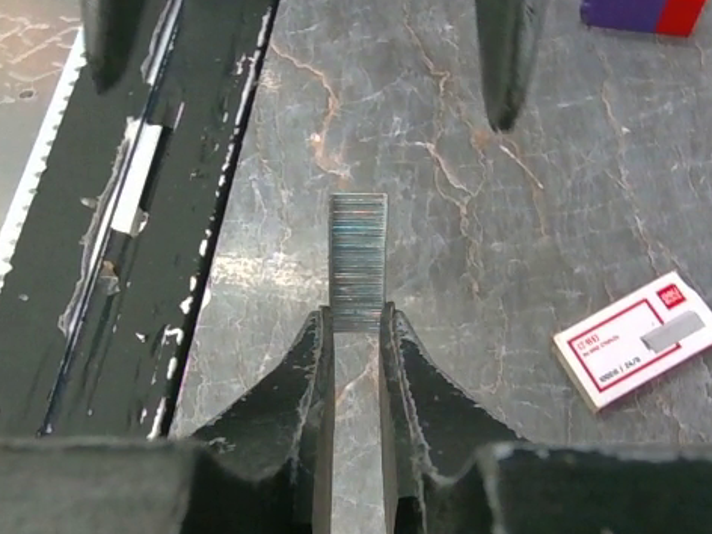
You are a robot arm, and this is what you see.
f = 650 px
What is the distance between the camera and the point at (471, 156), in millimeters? I'd say 354 mm.
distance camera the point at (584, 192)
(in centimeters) Somewhere near 33.7 cm.
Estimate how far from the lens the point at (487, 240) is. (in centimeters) That's 33.6 cm.
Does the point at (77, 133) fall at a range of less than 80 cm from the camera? yes
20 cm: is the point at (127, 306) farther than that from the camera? yes
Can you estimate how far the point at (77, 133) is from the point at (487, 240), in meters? ~0.253 m
